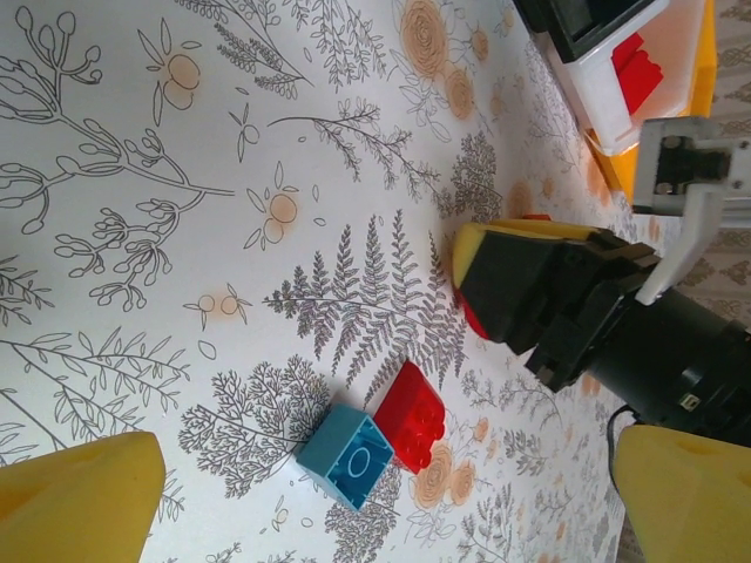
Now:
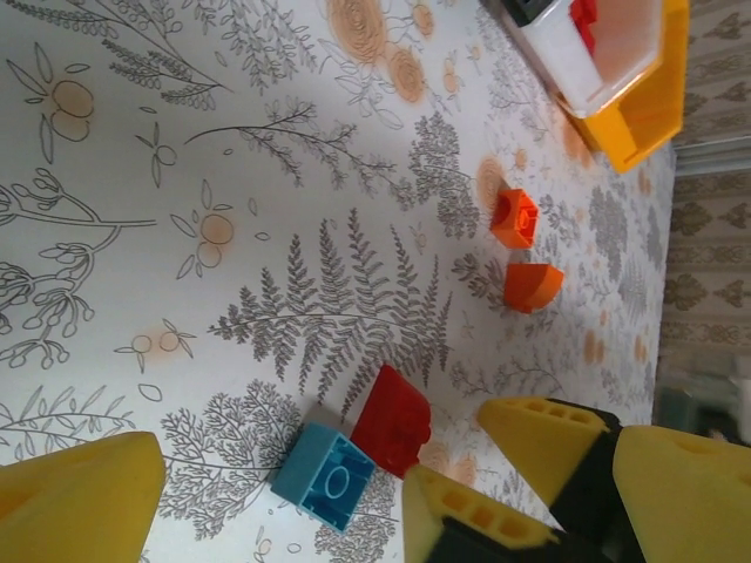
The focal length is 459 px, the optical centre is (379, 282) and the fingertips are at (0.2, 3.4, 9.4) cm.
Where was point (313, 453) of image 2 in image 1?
[339, 432]
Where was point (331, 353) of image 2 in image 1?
[363, 342]
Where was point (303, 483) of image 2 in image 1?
[329, 458]
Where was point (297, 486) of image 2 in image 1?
[323, 460]
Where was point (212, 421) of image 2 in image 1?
[255, 387]
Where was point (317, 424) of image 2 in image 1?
[345, 405]
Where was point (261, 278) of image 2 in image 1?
[313, 260]
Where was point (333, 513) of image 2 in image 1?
[351, 492]
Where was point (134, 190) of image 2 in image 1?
[220, 161]
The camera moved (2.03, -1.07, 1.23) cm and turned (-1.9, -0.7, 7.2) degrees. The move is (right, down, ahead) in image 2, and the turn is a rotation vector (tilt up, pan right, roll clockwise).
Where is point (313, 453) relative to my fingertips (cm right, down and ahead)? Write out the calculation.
Same point in image 1: (339, 432)
Lens distortion: small
Without the rotation = (339, 432) rotated by (1.9, 0.7, -7.2) degrees = (363, 419)
Disparity in x = 363 - 313 = 50 px
Pixels from centre = 363 - 379 = -16 px
Depth = (focal length * move right - pixels from centre * move ahead) / disparity = (459 * 2.03 - (-16) * 1.23) / 50 = (931.77 - (-19.68)) / 50 = 951.45 / 50 = 19.0 cm
Right of the camera = (x - centre x) * depth / focal length = (313 - 379) * 19.0 / 459 = -2.7 cm
Down from the camera = (y - centre y) * depth / focal length = (453 - 282) * 19.0 / 459 = 7.1 cm
From the fingertips = (right, down, depth) - fingertips = (-2.7, 7.1, 19.0) - (0.2, 3.4, 9.4) = (-2.9, 3.7, 9.6) cm
Between the fingers? no
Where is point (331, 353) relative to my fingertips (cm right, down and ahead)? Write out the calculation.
Same point in image 1: (363, 342)
Lens distortion: small
Without the rotation = (363, 342) rotated by (1.9, 0.7, -7.2) degrees = (375, 328)
Disparity in x = 375 - 331 = 44 px
Pixels from centre = 375 - 379 = -4 px
Depth = (focal length * move right - pixels from centre * move ahead) / disparity = (459 * 2.03 - (-4) * 1.23) / 44 = (931.77 - (-4.92)) / 44 = 936.69 / 44 = 21.3 cm
Right of the camera = (x - centre x) * depth / focal length = (331 - 379) * 21.3 / 459 = -2.2 cm
Down from the camera = (y - centre y) * depth / focal length = (353 - 282) * 21.3 / 459 = 3.3 cm
From the fingertips = (right, down, depth) - fingertips = (-2.2, 3.3, 21.3) - (0.2, 3.4, 9.4) = (-2.4, -0.1, 11.9) cm
Between the fingers? no
